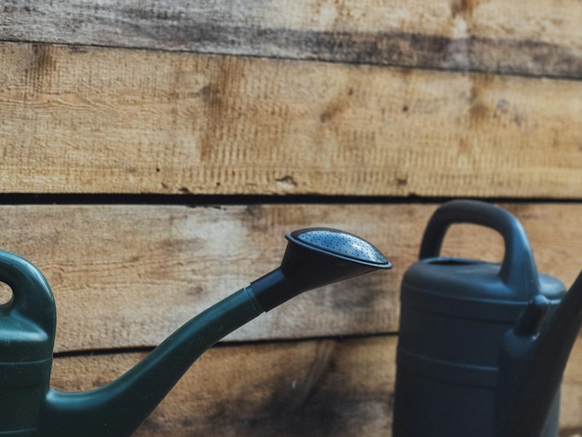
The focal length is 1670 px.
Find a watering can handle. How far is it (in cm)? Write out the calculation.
Position in the image: (499, 224)
Opposite edges: (436, 208), (537, 273)
Size in pixels = √((537 − 436)² + (273 − 208)²) = 120 px
Physical size ≈ 14.9 cm
Depth = focal length × physical size / size in pixels = 1670 × 14.9 / 120 = 207.4 cm
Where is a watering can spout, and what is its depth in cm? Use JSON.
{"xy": [155, 375], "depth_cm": 176.6}
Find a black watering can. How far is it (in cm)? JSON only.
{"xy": [484, 366], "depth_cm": 206.1}
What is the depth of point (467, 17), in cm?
228.3
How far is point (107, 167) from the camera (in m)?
2.020
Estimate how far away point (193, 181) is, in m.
2.081
